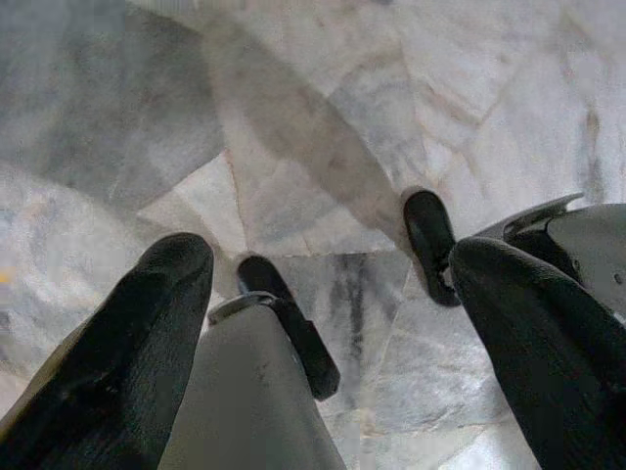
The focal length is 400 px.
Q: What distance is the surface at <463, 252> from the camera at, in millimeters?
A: Looks like 101 mm.
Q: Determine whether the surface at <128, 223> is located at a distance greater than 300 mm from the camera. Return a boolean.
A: True
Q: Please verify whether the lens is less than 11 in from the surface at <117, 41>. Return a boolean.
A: False
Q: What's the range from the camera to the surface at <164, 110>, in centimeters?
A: Estimated at 61.7 cm.
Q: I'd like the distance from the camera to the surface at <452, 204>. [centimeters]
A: About 65.2 cm from the camera.
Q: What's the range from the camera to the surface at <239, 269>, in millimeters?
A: 622 mm from the camera.
